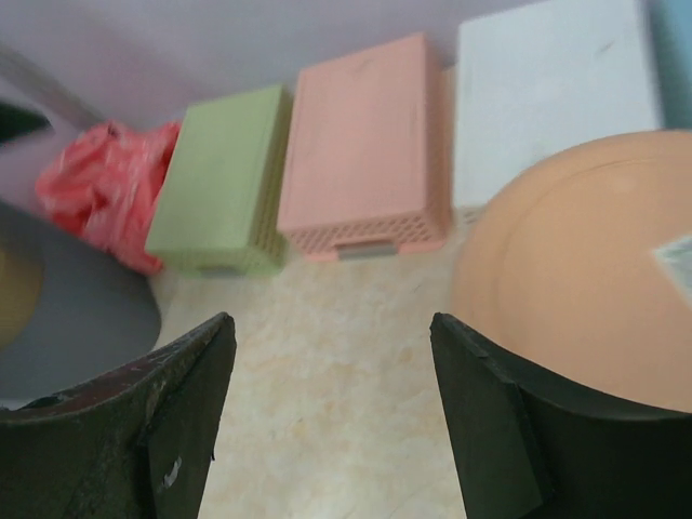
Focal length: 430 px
- Is point (436, 474) nearer to the camera than the red bag, or the other way round? Reply in plain English.
- Of the red bag and point (436, 474), the one in front from the camera's view is point (436, 474).
- I'd like to know the distance between point (281, 51) and point (305, 395). Reply in plain English.
- The estimated distance from point (305, 395) to point (281, 51) is 51.4 centimetres.
